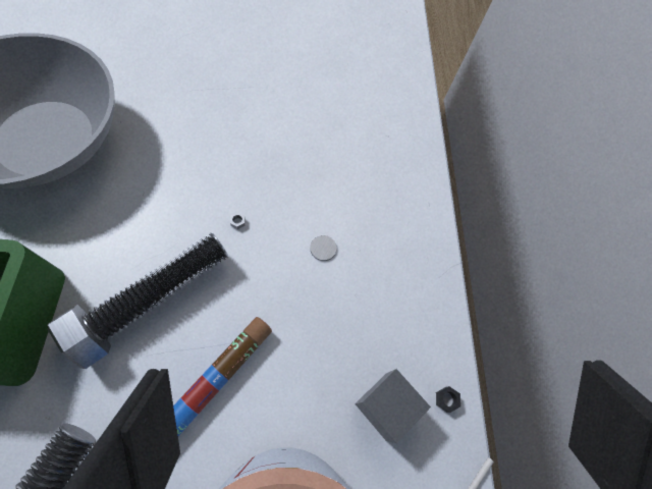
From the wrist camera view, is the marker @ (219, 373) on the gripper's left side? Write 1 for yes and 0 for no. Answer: 1
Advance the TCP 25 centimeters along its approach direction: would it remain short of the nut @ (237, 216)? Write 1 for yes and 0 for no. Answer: 0
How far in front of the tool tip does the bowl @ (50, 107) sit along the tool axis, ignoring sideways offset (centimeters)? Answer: 24.3 centimeters
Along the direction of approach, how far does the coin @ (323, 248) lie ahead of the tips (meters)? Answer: 0.190 meters
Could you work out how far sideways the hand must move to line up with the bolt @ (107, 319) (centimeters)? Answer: 13.4 centimeters to the left
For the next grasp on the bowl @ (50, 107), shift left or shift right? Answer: left
